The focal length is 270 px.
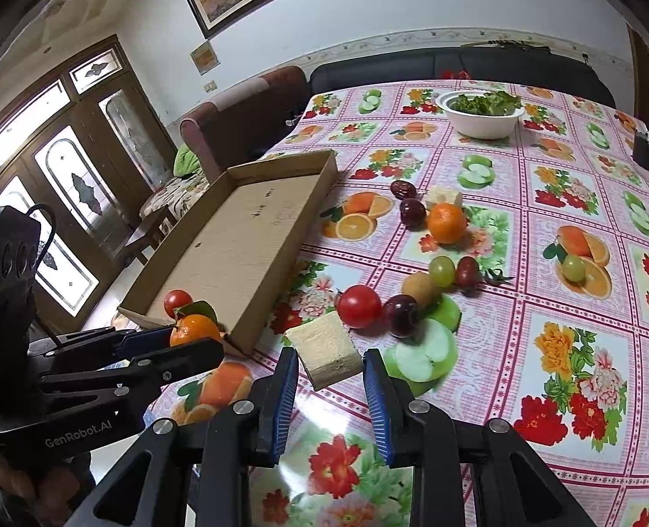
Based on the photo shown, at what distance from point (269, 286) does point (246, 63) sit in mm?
2372

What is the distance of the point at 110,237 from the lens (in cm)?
235.9

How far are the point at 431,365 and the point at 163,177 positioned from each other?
3.557 m

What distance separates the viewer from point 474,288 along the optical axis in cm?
18.3

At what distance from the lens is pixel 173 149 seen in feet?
9.357

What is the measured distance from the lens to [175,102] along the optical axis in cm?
238.5

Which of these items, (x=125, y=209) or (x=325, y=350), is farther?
(x=125, y=209)

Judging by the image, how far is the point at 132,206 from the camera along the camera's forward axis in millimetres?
2528

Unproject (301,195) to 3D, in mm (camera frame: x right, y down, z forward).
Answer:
(-32, -94, 367)

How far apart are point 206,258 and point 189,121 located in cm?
122.0

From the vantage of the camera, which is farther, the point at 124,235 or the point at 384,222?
the point at 124,235

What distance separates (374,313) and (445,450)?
13.3cm

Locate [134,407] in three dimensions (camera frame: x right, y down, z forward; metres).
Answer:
(-0.077, 0.056, 0.079)

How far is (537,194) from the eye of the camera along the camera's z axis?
0.776 feet

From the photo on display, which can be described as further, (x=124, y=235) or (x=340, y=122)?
(x=124, y=235)

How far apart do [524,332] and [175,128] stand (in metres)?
3.604

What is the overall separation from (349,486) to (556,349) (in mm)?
164

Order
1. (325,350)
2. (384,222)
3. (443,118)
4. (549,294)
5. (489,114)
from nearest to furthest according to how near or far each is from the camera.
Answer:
(325,350), (549,294), (384,222), (489,114), (443,118)

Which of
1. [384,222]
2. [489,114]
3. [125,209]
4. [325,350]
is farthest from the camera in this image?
[125,209]

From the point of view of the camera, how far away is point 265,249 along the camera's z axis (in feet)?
0.994

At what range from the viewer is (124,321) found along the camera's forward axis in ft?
0.998

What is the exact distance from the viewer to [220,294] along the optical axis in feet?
0.897

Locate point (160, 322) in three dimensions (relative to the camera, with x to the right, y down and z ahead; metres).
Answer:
(-0.153, 0.051, 0.215)
